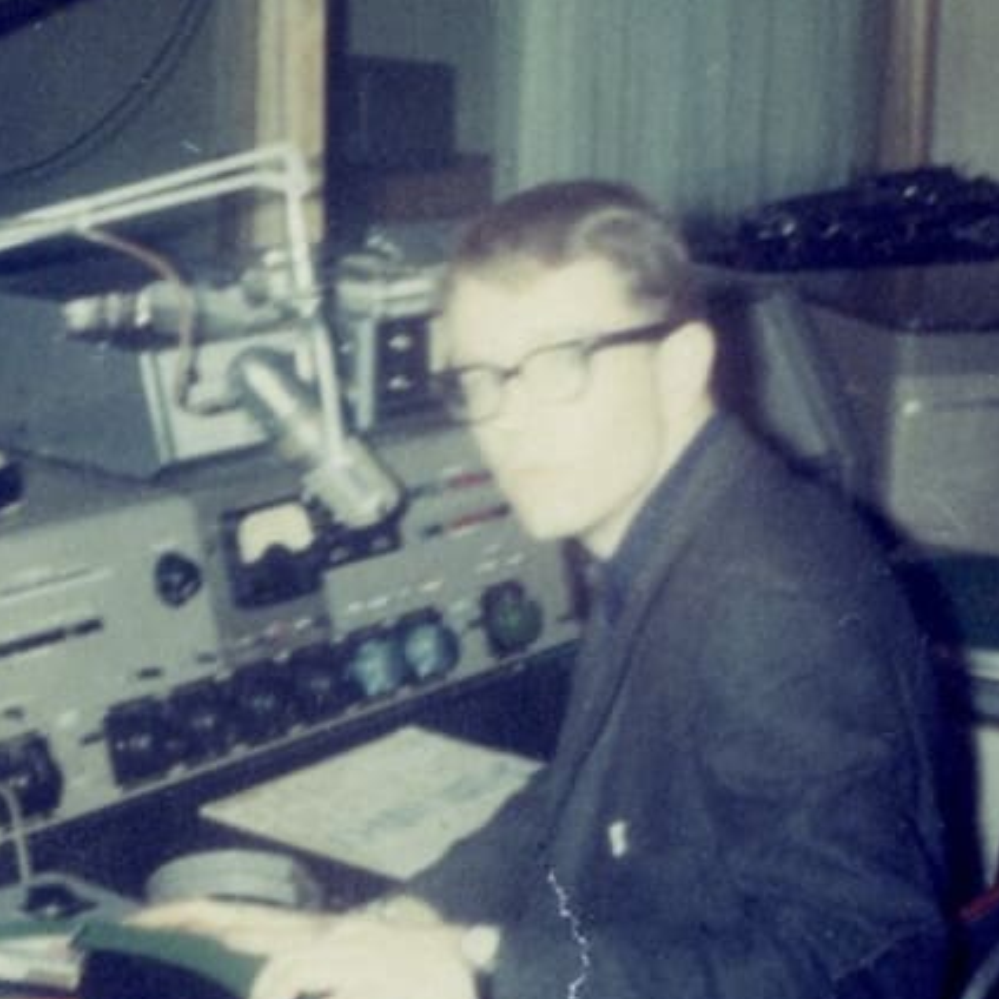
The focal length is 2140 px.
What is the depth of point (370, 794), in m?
1.911
